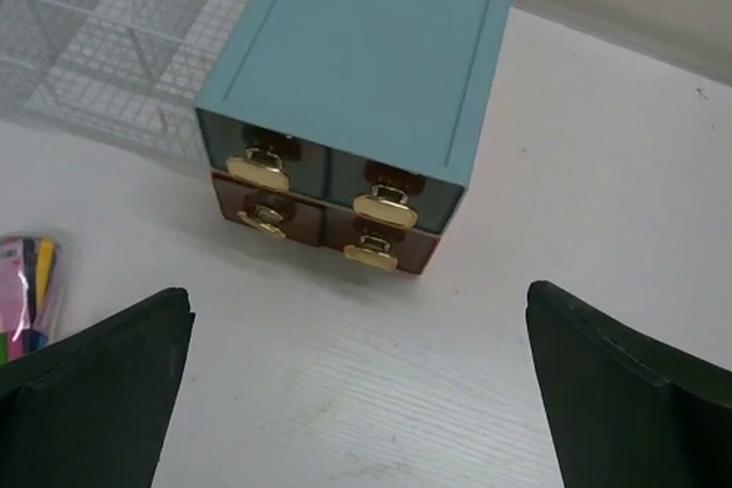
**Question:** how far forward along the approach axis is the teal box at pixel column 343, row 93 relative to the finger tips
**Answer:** 0.201 meters

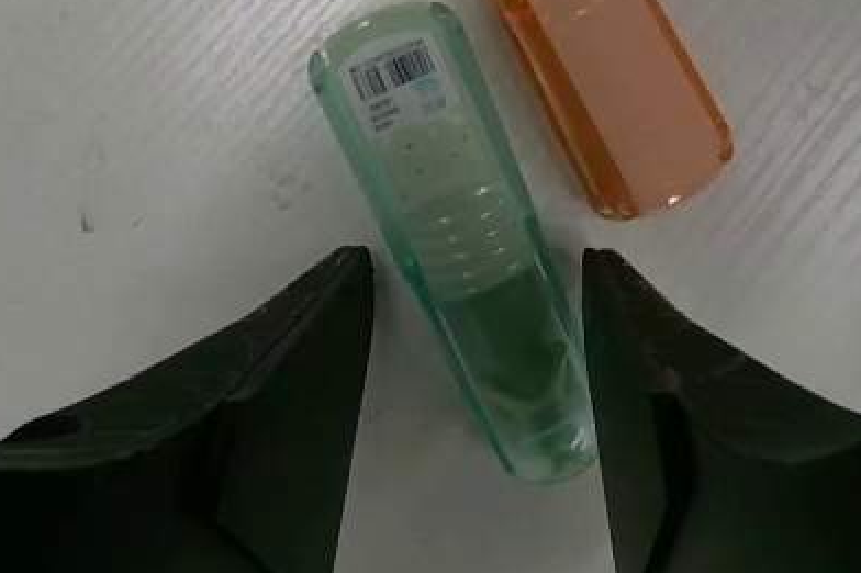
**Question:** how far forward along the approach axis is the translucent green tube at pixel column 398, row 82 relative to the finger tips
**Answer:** 0.018 meters

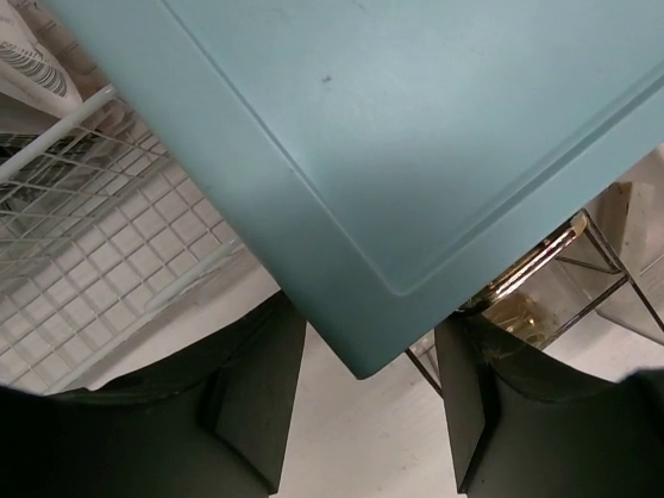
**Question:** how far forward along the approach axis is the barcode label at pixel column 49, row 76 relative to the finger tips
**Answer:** 0.068 meters

